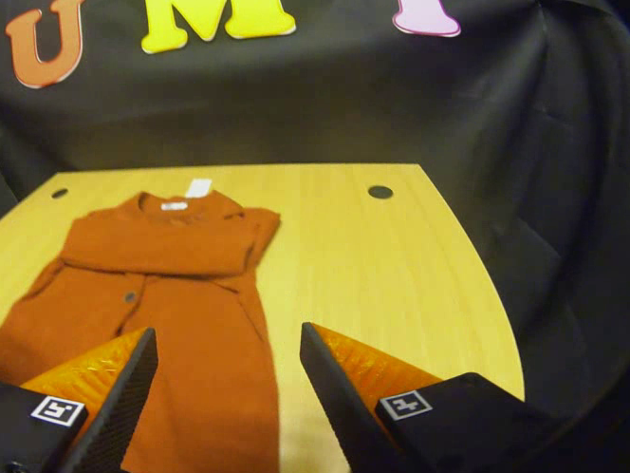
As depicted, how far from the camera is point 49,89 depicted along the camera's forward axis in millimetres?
503

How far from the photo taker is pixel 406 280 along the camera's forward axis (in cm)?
44.4

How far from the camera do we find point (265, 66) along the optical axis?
22.46 inches

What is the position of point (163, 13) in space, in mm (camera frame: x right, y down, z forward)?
(-293, -563, 440)

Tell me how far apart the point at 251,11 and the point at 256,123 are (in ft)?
1.011

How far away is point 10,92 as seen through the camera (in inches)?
18.12

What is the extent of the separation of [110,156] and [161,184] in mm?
221

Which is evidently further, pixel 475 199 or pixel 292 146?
pixel 475 199

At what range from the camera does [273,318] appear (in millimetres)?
387

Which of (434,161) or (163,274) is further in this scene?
(434,161)

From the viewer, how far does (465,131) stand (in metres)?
0.700

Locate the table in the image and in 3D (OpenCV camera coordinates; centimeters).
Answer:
(395, 274), at (12.5, 6.7, 45.5)

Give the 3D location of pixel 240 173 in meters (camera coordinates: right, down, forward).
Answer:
(-0.185, -0.181, 0.738)

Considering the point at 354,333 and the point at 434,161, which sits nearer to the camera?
the point at 354,333

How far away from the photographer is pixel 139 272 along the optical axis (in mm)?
406

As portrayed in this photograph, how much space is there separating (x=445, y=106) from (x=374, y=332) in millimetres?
620

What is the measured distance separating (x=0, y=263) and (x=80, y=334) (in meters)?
0.391

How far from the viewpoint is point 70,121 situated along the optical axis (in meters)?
0.589
